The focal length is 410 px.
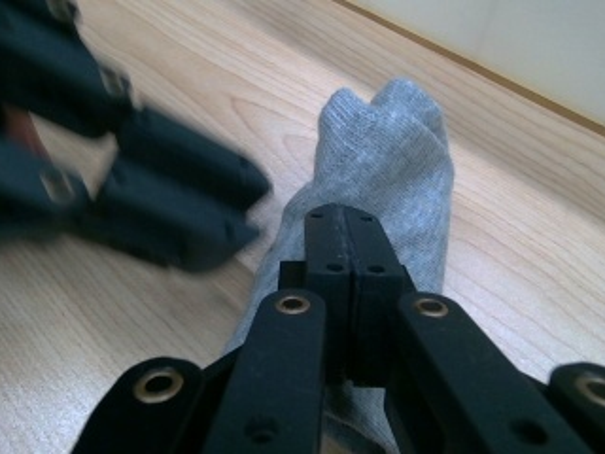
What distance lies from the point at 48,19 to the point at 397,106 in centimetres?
8.3

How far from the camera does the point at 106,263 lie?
13.2cm

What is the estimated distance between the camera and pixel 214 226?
0.308 ft

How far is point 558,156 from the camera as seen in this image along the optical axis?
155 millimetres

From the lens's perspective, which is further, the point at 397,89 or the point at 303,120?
the point at 303,120

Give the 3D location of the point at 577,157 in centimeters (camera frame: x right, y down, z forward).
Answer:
(10.5, -2.6, 15.5)

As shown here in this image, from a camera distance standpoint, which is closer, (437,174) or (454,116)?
(437,174)

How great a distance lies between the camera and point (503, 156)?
155 millimetres

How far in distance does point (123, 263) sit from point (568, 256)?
0.14m

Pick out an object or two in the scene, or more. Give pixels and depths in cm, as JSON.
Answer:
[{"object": "sock", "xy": [396, 159], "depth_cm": 9.1}]

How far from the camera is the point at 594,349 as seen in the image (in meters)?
0.12

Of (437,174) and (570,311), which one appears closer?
(437,174)

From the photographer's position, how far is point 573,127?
16.3 centimetres

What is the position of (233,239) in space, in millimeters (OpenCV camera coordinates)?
(-16, 3, 95)

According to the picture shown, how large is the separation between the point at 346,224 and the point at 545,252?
0.09 meters

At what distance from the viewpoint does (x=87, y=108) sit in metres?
0.10

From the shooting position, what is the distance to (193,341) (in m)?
0.12

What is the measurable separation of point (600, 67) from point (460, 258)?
85 millimetres
